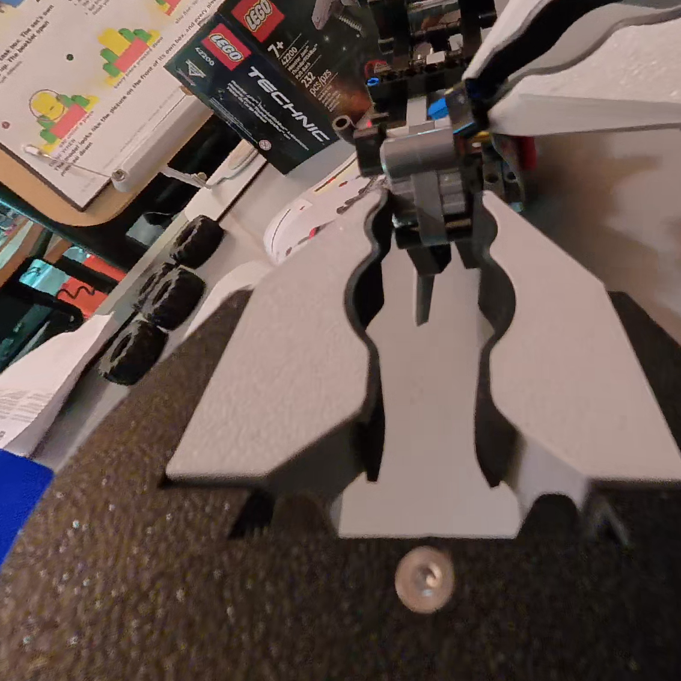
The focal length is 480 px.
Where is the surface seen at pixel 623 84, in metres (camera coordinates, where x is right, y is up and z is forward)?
(0.060, 0.054, 0.085)

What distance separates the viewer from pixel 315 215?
348 mm

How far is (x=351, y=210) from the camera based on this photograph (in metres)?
0.119

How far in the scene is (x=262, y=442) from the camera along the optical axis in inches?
2.94

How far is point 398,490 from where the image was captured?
0.657 feet

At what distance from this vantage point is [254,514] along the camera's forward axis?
0.070m

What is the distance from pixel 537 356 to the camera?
7.9 centimetres

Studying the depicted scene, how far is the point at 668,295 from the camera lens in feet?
0.475

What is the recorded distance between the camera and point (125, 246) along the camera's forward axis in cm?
93.9

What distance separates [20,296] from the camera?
180.5cm

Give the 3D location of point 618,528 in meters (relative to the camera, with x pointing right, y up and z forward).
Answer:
(0.034, -0.022, 0.059)

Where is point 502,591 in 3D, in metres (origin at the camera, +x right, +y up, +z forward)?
(0.017, -0.025, 0.053)
